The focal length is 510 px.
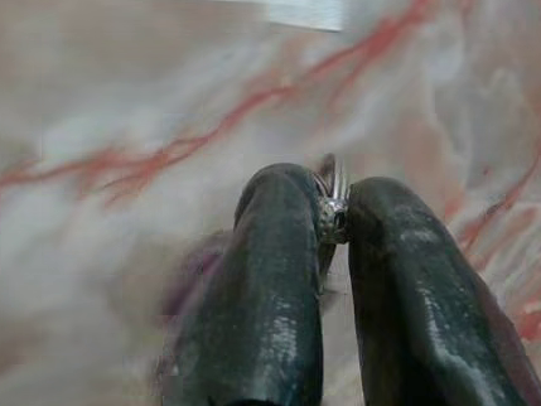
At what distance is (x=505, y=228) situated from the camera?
13.19 inches

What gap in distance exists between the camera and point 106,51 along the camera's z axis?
0.16 m

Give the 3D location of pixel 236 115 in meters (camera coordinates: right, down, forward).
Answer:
(-0.013, -0.033, 0.191)

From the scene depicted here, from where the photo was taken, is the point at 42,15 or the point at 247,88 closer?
the point at 42,15

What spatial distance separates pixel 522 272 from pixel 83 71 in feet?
1.13

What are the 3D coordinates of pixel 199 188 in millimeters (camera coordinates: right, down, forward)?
(-27, -6, 196)

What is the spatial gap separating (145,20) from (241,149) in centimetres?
6.1

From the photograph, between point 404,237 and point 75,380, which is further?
point 75,380

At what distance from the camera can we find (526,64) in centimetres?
26.7

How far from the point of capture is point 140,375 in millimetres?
224

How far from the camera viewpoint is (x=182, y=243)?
0.20m

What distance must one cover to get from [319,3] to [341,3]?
0.01 m

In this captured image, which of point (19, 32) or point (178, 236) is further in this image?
point (178, 236)

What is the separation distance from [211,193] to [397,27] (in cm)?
10.6

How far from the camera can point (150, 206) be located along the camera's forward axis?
188mm

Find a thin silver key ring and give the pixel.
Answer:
(331, 202)

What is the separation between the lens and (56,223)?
0.566ft

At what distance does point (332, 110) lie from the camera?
213mm
